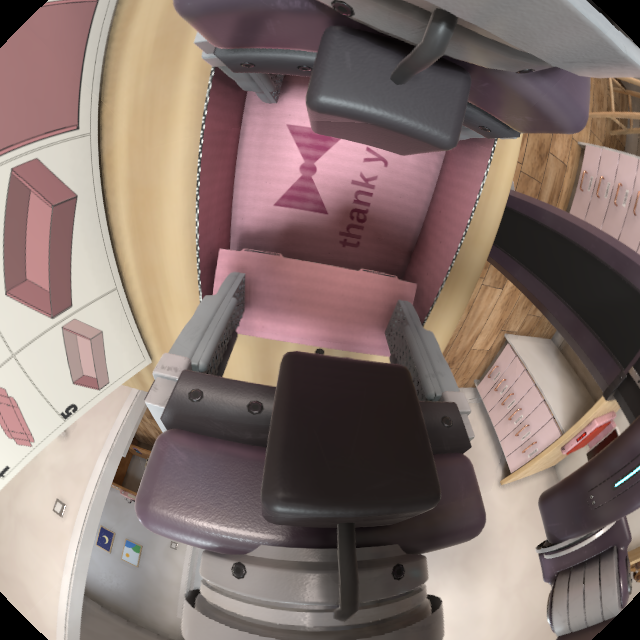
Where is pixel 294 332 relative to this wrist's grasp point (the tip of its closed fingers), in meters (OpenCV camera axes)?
(-0.017, 0.018, 0.010)

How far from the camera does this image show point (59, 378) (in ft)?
0.493

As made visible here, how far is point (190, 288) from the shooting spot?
8.17 inches

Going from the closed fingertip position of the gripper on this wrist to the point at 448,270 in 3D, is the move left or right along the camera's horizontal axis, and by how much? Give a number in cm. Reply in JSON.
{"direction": "right", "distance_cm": 7.7}

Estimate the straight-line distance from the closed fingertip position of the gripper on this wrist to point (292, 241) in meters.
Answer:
0.057

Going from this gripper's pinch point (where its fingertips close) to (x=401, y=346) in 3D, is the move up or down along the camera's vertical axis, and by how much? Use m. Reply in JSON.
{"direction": "down", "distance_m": 0.025}

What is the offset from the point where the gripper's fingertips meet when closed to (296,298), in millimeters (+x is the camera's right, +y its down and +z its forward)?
(-15, -4, 3)

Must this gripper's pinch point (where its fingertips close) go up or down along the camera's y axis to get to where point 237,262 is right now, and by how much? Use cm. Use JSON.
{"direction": "up", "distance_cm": 2.7}

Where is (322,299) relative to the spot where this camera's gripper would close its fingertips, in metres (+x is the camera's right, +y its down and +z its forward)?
(0.002, -0.003, 0.004)

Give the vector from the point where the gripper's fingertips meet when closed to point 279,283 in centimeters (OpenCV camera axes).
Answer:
(-2.6, -1.3, -0.1)

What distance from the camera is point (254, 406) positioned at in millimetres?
66

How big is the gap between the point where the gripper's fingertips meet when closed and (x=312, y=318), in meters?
0.012

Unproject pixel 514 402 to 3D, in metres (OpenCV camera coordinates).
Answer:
(1.117, 0.474, 1.097)

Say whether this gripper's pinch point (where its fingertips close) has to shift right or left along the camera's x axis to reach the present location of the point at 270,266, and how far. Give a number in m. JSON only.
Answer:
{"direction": "left", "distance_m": 0.031}

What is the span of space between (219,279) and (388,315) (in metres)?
0.115

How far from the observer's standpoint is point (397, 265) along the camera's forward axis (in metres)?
0.191

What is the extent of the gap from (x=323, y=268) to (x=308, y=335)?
1.80 inches

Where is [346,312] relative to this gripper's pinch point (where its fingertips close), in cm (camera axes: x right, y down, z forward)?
(1.7, 0.5, 0.7)

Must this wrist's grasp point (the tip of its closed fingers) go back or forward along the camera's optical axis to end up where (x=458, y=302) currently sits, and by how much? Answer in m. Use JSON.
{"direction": "forward", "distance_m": 0.054}

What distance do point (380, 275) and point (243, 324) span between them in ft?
0.315
